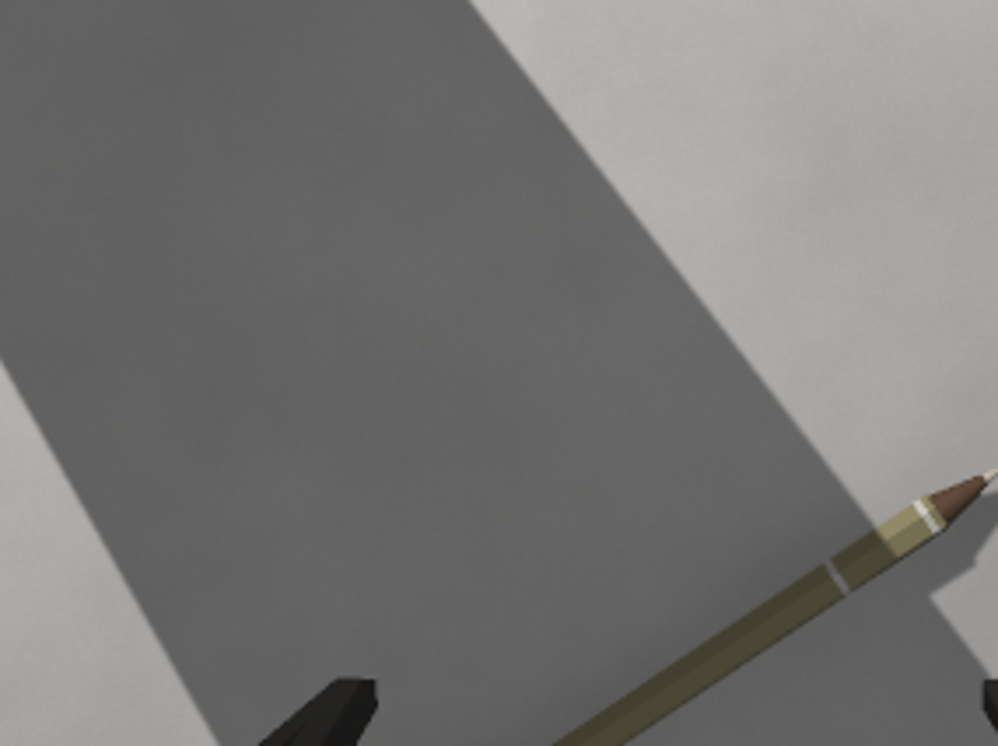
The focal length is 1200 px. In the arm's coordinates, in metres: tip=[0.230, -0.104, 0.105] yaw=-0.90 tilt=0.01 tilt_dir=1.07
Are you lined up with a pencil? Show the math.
Pencil: pixel (660, 695)
Going straight down, the gripper lands at: (677, 583)
Gap right in the image ≈ -0.003 m
Gap up in the image ≈ -0.018 m
Image right, in the arm's axes = (cos(yaw), sin(yaw)) = (cos(-0.90), sin(-0.90)) = (0.622, -0.783)
Image up, in the arm's axes = (-sin(yaw), cos(yaw)) = (0.783, 0.622)
Move = gap right × image right + gap up × image up = -0.003 × (0.622, -0.783) + (-0.018) × (0.783, 0.622) = (-0.016, -0.009) m
Goal = tip + move = (0.230, -0.104) + (-0.016, -0.009) = (0.214, -0.113) m
Length of the move = √((-0.016)² + (-0.009)²) = 0.018 m
Lined up (within 0.02 m)? 0.018 < 0.02, so yes
